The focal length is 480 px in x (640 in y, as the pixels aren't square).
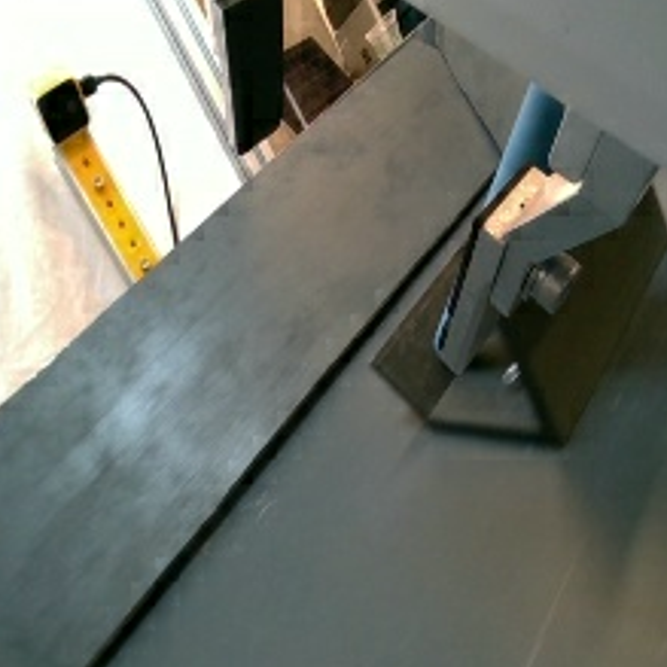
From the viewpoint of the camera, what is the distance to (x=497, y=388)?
237 mm

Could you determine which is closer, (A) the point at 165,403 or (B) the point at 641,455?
(B) the point at 641,455

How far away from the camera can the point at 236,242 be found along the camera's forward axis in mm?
478

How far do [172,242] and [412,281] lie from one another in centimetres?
30.3

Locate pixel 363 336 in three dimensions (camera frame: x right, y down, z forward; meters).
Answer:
(0.027, 0.002, 0.427)

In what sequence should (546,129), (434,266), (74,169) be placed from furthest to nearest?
(74,169) > (434,266) > (546,129)

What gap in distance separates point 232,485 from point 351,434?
10.1 centimetres

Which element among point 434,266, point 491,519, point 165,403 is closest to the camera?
point 491,519

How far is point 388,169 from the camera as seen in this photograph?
519 mm

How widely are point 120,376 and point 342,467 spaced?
0.730 ft

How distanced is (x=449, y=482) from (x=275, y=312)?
0.24 meters

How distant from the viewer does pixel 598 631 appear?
0.14 m

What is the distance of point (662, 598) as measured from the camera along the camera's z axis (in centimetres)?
13.6

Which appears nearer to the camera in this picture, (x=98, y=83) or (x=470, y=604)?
(x=470, y=604)

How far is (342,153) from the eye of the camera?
0.53 m

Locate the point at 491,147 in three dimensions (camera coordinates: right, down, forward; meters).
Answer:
(0.175, -0.155, 0.529)

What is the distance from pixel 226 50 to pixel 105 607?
300mm

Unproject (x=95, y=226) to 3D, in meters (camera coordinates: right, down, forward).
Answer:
(-0.275, -0.093, 0.539)

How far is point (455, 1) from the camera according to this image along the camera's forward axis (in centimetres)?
7.1

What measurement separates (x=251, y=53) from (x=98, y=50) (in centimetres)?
50.2

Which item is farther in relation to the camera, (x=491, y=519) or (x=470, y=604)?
(x=491, y=519)

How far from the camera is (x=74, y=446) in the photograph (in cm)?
37.8

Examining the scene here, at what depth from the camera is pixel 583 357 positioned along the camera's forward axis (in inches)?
8.08
